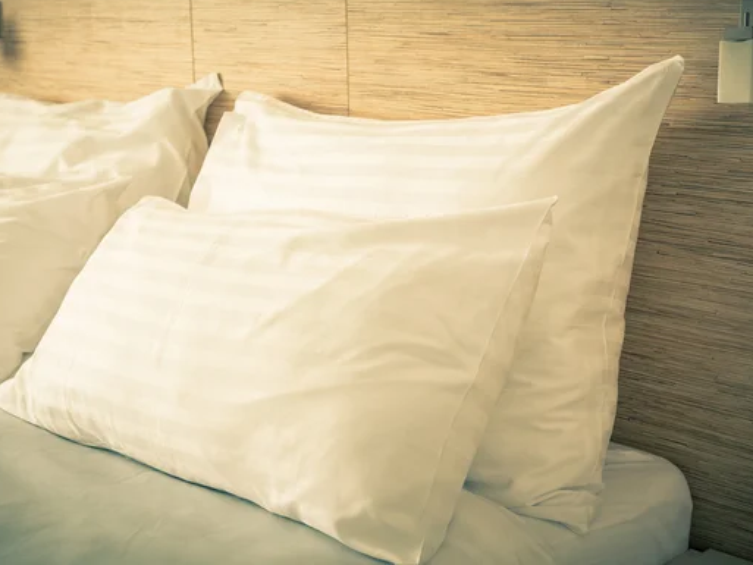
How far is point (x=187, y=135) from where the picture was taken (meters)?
Approximately 3.12 metres.
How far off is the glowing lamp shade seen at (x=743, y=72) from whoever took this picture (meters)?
It's roughly 2.17 metres from the lens.
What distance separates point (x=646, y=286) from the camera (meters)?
The depth is 2.42 metres.
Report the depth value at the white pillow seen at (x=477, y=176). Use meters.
That's 2.31 metres.
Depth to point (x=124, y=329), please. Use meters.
2.30 metres from the camera.
